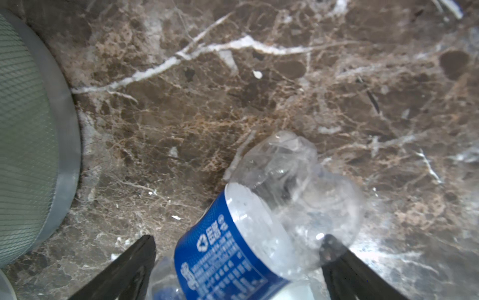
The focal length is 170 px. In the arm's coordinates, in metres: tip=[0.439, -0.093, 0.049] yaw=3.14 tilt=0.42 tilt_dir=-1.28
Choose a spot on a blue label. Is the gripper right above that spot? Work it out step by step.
Blue label: pixel (220, 270)
Going straight down, the gripper lands at: (236, 247)
Offset right in the picture ≈ -0.004 m
Offset up in the picture ≈ 0.002 m
Picture right, in the arm's axes = (cos(yaw), sin(yaw)) = (cos(3.14), sin(3.14)) = (-1.000, 0.002)
Picture up, in the arm's axes = (-sin(yaw), cos(yaw)) = (-0.002, -1.000)
Move = offset right × picture right + offset up × picture up = -0.004 × (-1.000, 0.002) + 0.002 × (-0.002, -1.000) = (0.004, -0.002) m
New position = tip + move = (0.439, -0.093) + (0.004, -0.002) = (0.443, -0.095) m
Distance to move = √(0.004² + (-0.002)²) = 0.004 m
Lined up (within 0.02 m)? 0.004 < 0.02, so yes
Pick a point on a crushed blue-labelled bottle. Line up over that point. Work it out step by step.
Crushed blue-labelled bottle: pixel (248, 250)
Going straight down, the gripper lands at: (236, 247)
Offset right in the picture ≈ 0.008 m
Offset up in the picture ≈ 0.012 m
Picture right, in the arm's axes = (cos(yaw), sin(yaw)) = (cos(3.14), sin(3.14)) = (-1.000, 0.002)
Picture up, in the arm's axes = (-sin(yaw), cos(yaw)) = (-0.002, -1.000)
Move = offset right × picture right + offset up × picture up = 0.008 × (-1.000, 0.002) + 0.012 × (-0.002, -1.000) = (-0.008, -0.012) m
New position = tip + move = (0.439, -0.093) + (-0.008, -0.012) = (0.431, -0.105) m
Distance to move = √((-0.008)² + (-0.012)²) = 0.014 m
Lined up already (within 0.02 m)? 0.014 < 0.02, so yes
